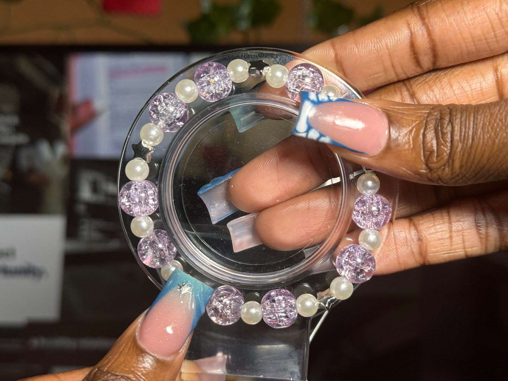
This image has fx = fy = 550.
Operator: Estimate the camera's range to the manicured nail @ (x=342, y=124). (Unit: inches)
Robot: Approx. 5.1 in
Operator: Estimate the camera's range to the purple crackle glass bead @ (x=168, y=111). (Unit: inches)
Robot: Approx. 5.9 in
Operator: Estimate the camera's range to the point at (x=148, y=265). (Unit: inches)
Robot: Approx. 5.9 in
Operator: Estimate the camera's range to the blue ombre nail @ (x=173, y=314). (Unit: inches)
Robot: Approx. 5.4 in
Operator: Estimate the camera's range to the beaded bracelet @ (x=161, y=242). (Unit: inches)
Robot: Approx. 6.0 in
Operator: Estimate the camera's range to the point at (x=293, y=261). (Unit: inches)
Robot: Approx. 6.3 in
